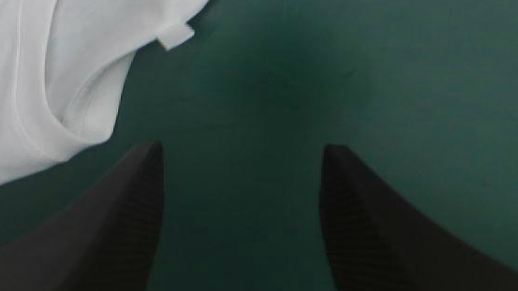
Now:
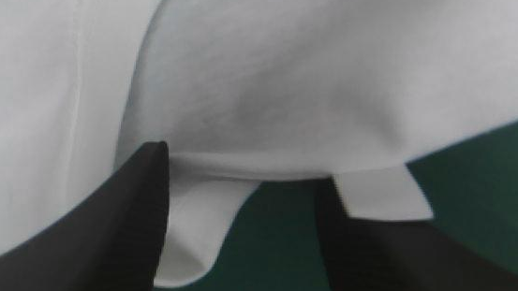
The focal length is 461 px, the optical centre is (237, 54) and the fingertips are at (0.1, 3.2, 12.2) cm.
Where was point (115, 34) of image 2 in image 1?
[37, 9]
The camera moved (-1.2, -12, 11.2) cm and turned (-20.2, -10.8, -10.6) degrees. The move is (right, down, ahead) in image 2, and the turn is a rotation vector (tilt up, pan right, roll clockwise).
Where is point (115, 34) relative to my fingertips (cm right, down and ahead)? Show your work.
In image 1: (37, 9)
Lens distortion: small
Without the rotation = (37, 9) rotated by (20.2, 10.8, 10.6) degrees = (145, -191)
Shift in y = -191 − 34 = -225 px
Pixels from centre = -191 − 54 = -245 px
Depth = (focal length × move down − pixels from centre × move ahead) / shift = (461 × (-12) − (-245) × 11.2) / (-225) = (-5532 − (-2744)) / (-225) = -2788 / (-225) = 12.4 cm
Right of the camera = (x − centre x) × depth / focal length = (115 − 237) × 12.4 / 461 = -3.3 cm
Down from the camera = (y − centre y) × depth / focal length = (34 − 54) × 12.4 / 461 = -0.5 cm
From the fingertips = (right, down, depth) − fingertips = (-3.3, -0.5, 12.4) − (0.1, 3.2, 12.2) = (-3.4, -3.7, 0.2) cm
Between the fingers? no
